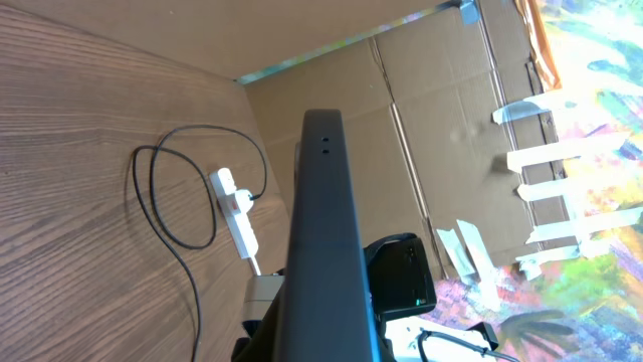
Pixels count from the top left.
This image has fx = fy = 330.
Input: closer one? pixel x=41, y=308 / pixel x=326, y=104
Output: Pixel x=41, y=308.
Input: Does pixel x=558, y=147 or pixel x=118, y=143 sit farther from the camera?
Output: Pixel x=558, y=147.
Input: Taking pixel x=170, y=15 as the closer one, how much farther is pixel x=235, y=87?
Output: 47.1 centimetres.
Input: Now find how far pixel x=235, y=87 is from pixel x=41, y=308.
Output: 79.5 centimetres.
Input: Depth reading at pixel x=530, y=200?
Output: 100.9 centimetres.
Input: If I drew a straight line from pixel x=530, y=200 to pixel x=170, y=15, how long would it be?
Output: 107.0 centimetres.
